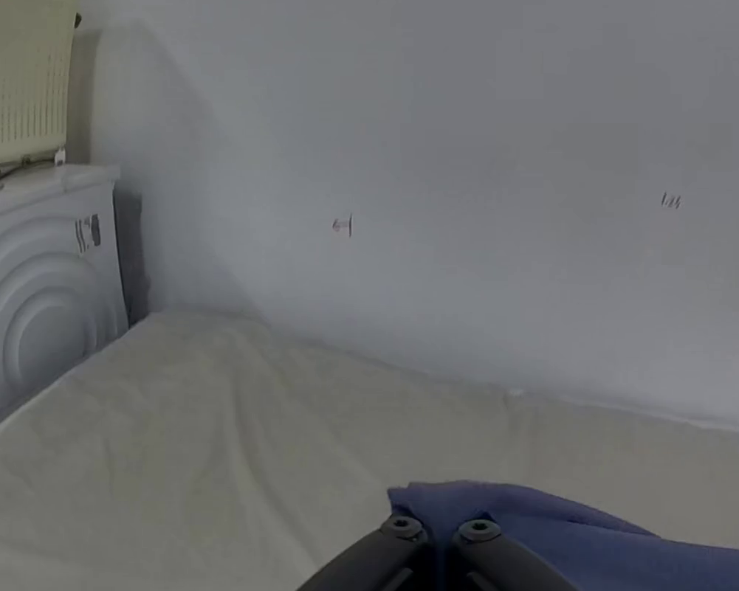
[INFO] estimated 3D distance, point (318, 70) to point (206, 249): 0.523 m.
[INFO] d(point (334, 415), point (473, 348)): 0.356 m.
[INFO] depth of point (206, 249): 1.048 m.
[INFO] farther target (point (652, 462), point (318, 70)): Point (318, 70).
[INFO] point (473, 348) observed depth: 0.885 m.
